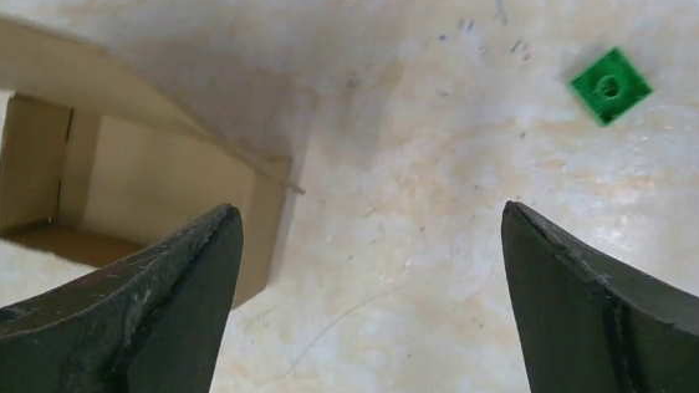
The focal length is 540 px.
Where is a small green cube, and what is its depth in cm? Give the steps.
Location: (611, 86)
Opposite edges: (587, 105), (634, 68)
Apparent size = √((634 − 587)² + (105 − 68)²) = 60 px
Actual size ≈ 3.1 cm
Distance = focal length × actual size ÷ apparent size = 540 × 3.1 ÷ 60 = 27.9 cm
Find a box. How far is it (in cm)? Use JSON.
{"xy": [116, 167], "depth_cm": 38.4}
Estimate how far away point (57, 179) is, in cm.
39.0
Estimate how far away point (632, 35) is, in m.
0.305
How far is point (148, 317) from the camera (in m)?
0.088
